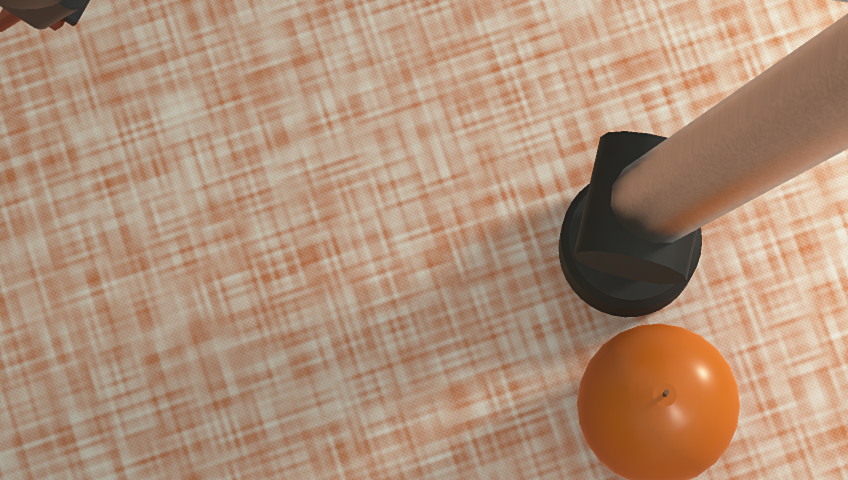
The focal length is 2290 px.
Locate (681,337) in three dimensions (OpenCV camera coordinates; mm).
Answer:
(131, 50, 1165)

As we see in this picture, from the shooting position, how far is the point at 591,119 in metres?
1.254

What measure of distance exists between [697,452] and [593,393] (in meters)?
0.060

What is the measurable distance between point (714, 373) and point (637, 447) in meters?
0.055

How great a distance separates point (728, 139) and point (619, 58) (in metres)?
0.333

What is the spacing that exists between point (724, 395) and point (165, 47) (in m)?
0.365

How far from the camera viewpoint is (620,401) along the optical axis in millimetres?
1151

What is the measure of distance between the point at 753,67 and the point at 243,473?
0.356 meters

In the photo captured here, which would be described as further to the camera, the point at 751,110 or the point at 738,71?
the point at 738,71

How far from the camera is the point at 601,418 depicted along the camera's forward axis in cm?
115.8

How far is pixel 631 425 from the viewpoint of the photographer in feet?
3.767

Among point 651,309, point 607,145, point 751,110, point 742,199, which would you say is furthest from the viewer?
point 651,309

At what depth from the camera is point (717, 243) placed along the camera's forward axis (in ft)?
4.067

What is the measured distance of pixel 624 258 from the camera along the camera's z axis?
3.642 feet

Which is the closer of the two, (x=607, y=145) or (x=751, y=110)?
(x=751, y=110)

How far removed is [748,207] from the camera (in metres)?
1.243

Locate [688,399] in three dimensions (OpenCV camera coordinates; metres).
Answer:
(0.133, 0.080, 1.147)

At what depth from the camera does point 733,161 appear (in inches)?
36.99

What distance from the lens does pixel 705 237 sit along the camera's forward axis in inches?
48.84

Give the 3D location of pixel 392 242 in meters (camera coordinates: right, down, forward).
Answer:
(-0.017, 0.001, 1.242)

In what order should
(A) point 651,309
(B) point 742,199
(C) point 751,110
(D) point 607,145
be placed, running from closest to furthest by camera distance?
(C) point 751,110 < (B) point 742,199 < (D) point 607,145 < (A) point 651,309

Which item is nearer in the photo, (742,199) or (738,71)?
(742,199)

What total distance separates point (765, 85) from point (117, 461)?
1.571 feet
